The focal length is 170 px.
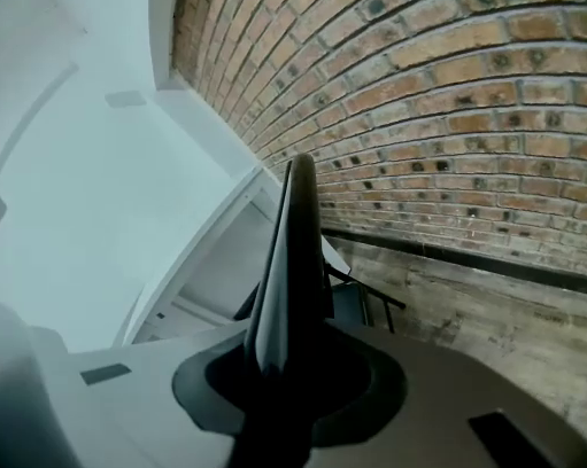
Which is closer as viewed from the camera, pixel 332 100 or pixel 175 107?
pixel 332 100

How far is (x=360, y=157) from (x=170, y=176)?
899 millimetres

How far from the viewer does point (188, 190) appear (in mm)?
829

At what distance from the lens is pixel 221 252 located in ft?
3.42

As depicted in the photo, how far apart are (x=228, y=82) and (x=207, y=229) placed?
23.79 inches

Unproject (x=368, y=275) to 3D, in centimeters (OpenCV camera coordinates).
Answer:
(38.0, 21.3, 82.4)

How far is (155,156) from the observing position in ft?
2.31

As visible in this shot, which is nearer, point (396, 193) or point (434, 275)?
point (396, 193)

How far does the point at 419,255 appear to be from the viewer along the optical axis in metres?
0.69

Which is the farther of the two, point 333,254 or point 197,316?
point 197,316

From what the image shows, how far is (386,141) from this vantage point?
412 millimetres

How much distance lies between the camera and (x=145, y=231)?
0.76 meters

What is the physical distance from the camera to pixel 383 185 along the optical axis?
551 millimetres

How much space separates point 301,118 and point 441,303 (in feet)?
2.83

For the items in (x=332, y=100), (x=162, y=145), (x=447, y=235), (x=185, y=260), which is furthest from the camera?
(x=162, y=145)

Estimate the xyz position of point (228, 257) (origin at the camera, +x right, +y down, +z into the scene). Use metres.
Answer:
(-0.426, 0.154, 1.074)

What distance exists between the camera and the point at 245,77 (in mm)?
478

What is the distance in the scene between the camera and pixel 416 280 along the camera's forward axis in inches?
25.54

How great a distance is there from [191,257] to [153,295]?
0.17m

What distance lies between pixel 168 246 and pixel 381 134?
1094 mm

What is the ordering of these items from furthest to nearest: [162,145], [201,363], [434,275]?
[162,145], [434,275], [201,363]

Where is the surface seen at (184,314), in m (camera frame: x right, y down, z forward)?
(-0.678, 0.505, 0.907)

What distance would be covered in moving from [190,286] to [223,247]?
0.33 m
